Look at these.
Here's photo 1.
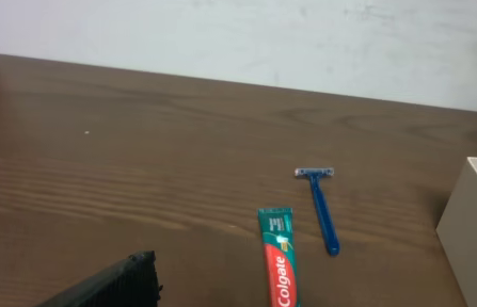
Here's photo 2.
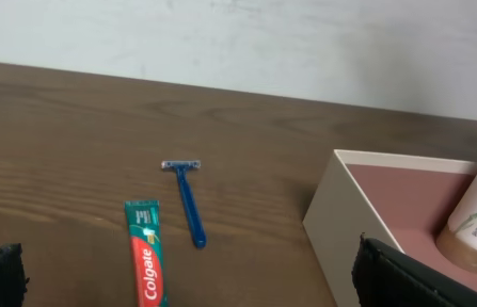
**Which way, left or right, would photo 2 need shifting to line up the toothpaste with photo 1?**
Right.

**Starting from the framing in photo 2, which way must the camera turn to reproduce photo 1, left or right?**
Left.

